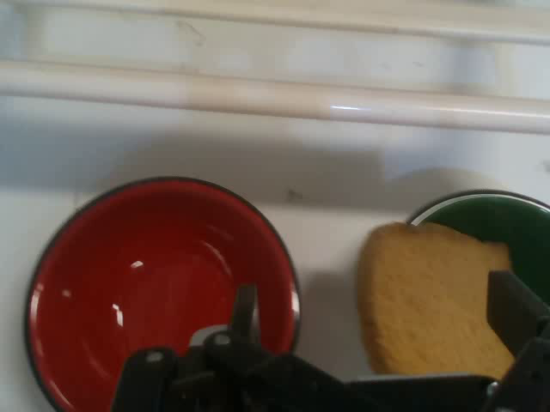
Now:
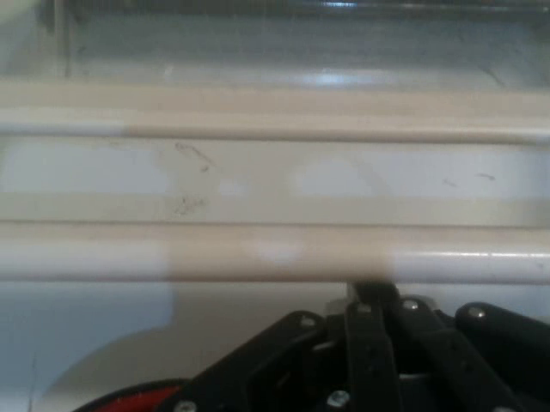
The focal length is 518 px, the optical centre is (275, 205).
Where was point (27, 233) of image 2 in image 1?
[83, 70]
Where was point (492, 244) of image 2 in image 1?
[368, 97]
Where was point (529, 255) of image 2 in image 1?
[389, 105]
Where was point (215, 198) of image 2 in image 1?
[205, 67]
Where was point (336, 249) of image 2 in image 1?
[271, 94]
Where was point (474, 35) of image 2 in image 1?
out of view
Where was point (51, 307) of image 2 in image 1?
[86, 137]
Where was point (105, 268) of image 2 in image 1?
[130, 95]
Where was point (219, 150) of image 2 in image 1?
[211, 29]
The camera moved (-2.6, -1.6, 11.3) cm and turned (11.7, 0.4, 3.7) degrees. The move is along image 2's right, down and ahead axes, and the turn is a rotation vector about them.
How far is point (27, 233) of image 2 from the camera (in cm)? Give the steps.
In image 1: (83, 70)
Lens distortion: small
Corrected for the turn = (83, 70) rotated by (-11.7, -0.4, -3.7) degrees = (80, 191)
Disparity in x = 80 - 27 = 53 px
Pixels from centre = 80 - 275 = -195 px
Depth = (focal length * move right - pixels from centre * move ahead) / disparity = (518 * (-2.6) - (-195) * 11.3) / 53 = (-1346.8 - (-2203.5)) / 53 = 856.7 / 53 = 16.2 cm
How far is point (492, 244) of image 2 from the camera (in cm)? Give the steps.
In image 1: (368, 97)
Lens distortion: small
Corrected for the turn = (368, 97) rotated by (-11.7, -0.4, -3.7) degrees = (359, 199)
Disparity in x = 359 - 492 = -133 px
Pixels from centre = 359 - 275 = 84 px
Depth = (focal length * move right - pixels from centre * move ahead) / disparity = (518 * (-2.6) - 84 * 11.3) / (-133) = (-1346.8 - 949.2) / (-133) = -2296 / (-133) = 17.3 cm
